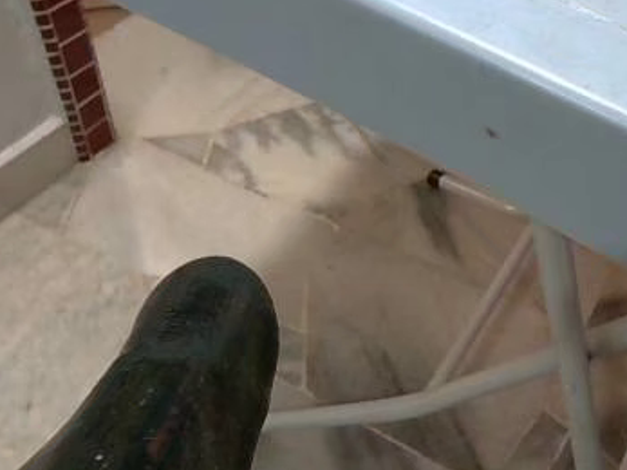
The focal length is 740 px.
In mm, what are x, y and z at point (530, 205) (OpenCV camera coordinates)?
(57, -8, 188)

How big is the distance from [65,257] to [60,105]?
0.216m

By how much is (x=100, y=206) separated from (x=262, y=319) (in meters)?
1.049

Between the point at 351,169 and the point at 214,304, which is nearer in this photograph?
the point at 214,304

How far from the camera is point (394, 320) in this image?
985 millimetres

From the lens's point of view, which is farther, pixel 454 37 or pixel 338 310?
pixel 338 310

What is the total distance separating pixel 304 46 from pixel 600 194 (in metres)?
0.088

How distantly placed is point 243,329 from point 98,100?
1098mm

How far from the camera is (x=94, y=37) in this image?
132.4cm

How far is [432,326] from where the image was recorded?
98.0 cm

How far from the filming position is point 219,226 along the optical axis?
3.555 feet

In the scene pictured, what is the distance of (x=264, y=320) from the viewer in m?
0.099

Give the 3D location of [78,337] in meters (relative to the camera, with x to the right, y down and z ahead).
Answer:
(-0.293, 0.131, 0.977)

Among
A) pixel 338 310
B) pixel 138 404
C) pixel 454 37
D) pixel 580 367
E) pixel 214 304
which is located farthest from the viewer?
pixel 338 310

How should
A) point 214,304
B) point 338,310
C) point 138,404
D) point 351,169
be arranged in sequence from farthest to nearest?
1. point 351,169
2. point 338,310
3. point 214,304
4. point 138,404

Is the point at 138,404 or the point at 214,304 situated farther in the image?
the point at 214,304

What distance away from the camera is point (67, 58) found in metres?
1.051

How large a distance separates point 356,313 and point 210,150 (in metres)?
0.363

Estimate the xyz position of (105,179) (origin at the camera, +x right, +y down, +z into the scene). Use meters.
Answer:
(-0.298, -0.078, 1.136)

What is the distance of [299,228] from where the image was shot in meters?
1.081

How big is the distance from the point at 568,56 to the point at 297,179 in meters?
0.966

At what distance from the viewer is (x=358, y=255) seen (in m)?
1.050

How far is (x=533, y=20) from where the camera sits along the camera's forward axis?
185mm
